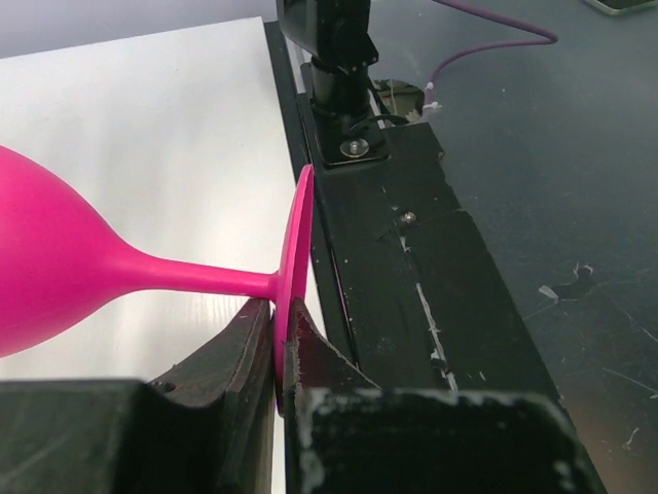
Which of the surface at [124, 47] and the surface at [450, 375] is the camera farther from? Answer: the surface at [124, 47]
What is the distance between the camera and the surface at [150, 171]? Answer: ~478 mm
What's the camera's distance to the surface at [348, 55]? Answer: ~424 mm
How much distance separates the camera from the surface at [541, 360]? Answer: ~339 mm
